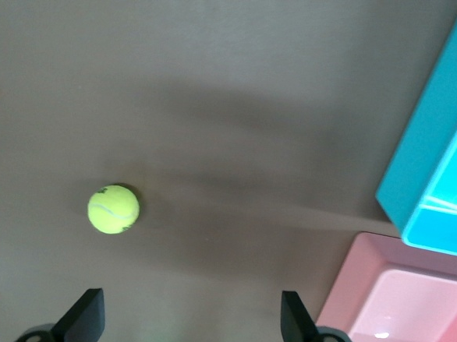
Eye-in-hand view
- Shift needed to aim at the blue bin at (424, 156), excluding any forward motion (cm)?
- Right: 24.6 cm / up: 7.4 cm.
- What is the projected distance from the fingertips to the ball at (112, 208) along the approach direction (cm)?
- About 24.0 cm.
- the move, not forward, that aims the claw at the ball at (112, 208) (cm)?
- Left: 12.4 cm / up: 0.5 cm.
- Camera-to-blue bin at (424, 156) range (cm)?
- About 33.4 cm.
